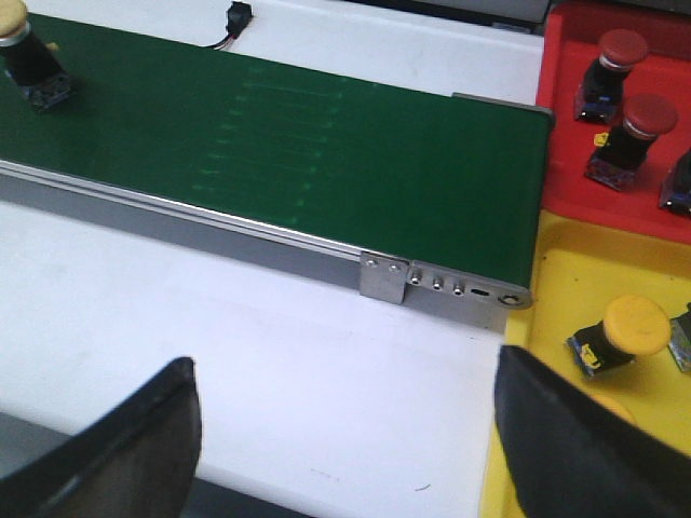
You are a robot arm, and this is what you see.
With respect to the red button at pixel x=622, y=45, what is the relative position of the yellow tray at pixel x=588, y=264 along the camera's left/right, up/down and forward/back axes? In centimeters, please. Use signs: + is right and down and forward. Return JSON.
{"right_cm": -3.1, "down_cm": 17.5, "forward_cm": -1.0}
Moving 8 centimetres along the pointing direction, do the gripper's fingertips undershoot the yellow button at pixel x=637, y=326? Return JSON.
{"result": true}
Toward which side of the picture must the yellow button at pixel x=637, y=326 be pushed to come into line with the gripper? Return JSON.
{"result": "left"}
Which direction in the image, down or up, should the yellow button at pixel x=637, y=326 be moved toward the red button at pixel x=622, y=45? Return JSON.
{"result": "up"}
